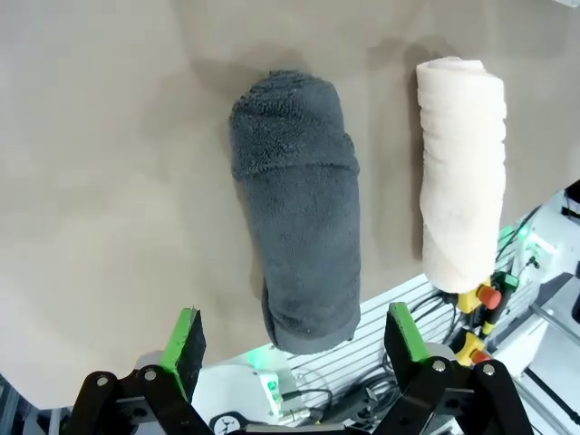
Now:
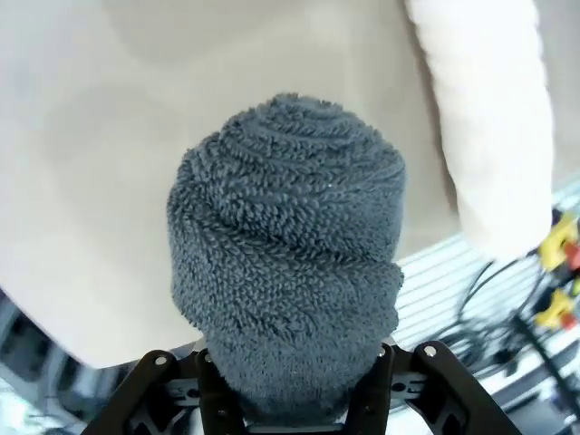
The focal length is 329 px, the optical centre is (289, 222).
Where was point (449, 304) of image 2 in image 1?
[375, 347]
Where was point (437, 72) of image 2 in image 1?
[431, 145]
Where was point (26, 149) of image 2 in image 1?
[31, 141]
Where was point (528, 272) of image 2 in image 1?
[445, 317]
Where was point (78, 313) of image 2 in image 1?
[38, 342]
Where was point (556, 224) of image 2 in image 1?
hidden
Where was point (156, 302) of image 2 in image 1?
[138, 333]
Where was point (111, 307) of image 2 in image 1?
[83, 338]
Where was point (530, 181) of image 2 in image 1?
[486, 229]
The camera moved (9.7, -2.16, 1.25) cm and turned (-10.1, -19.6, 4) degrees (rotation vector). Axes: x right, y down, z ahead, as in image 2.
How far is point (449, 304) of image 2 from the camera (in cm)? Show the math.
Match in image 1: (375, 347)
Lens distortion: too large to triangulate
Estimated depth ≈ 51.7 cm
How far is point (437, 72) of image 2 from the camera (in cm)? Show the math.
Match in image 1: (431, 145)
Lens distortion: too large to triangulate
Estimated depth ≈ 17.0 cm
